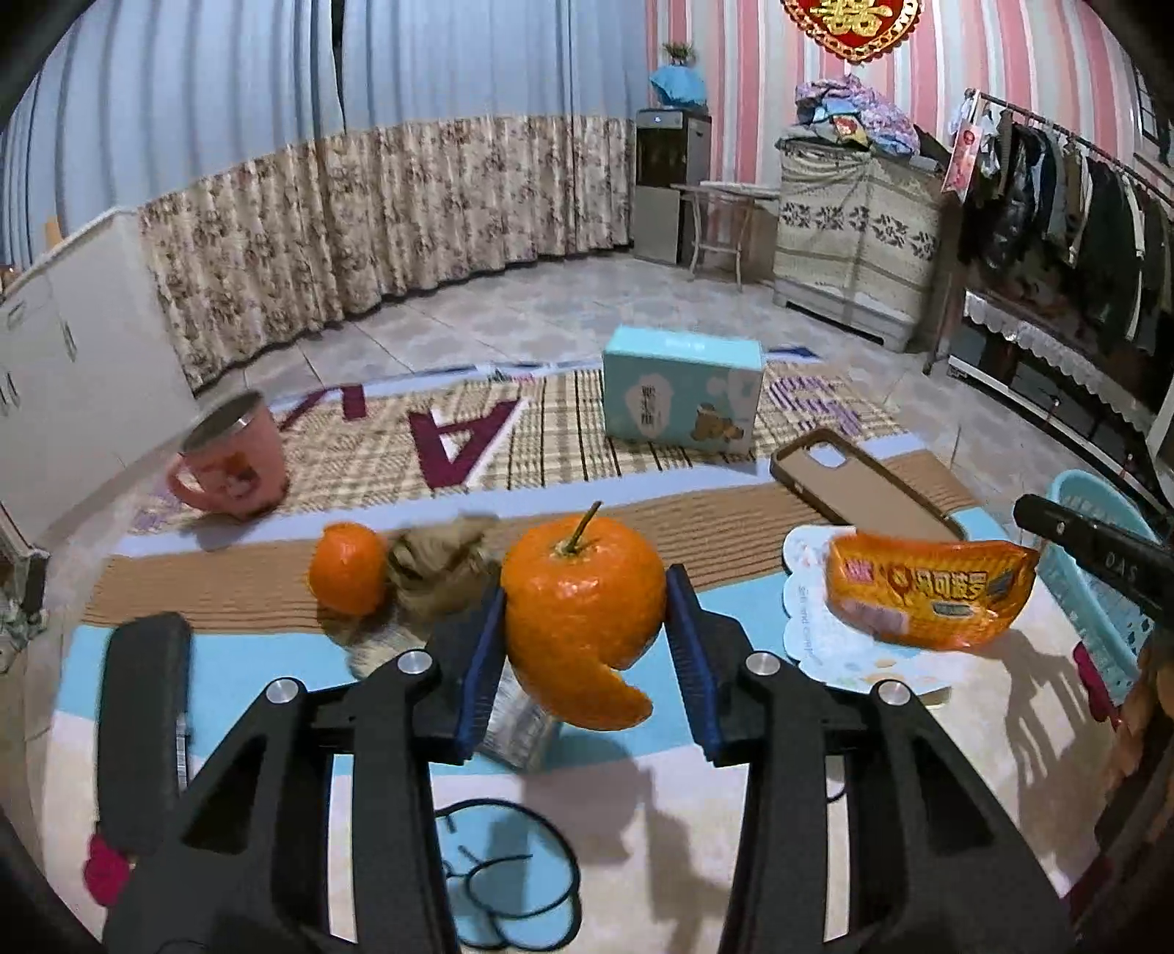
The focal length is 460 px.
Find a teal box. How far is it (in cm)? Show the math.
Position in the image: (682, 389)
Endpoints: (603, 381), (758, 399)
Span in the image = √((758 - 603)² + (399 - 381)²) = 156 px
Actual span ≈ 10.7 cm
Depth = focal length · actual span / span in the image = 460 · 10.7 / 156 = 31.6 cm
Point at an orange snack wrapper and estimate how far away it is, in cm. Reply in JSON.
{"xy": [923, 594], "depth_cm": 18.3}
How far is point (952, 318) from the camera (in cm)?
154.2
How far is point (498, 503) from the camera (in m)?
0.280
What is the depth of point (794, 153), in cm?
157.3
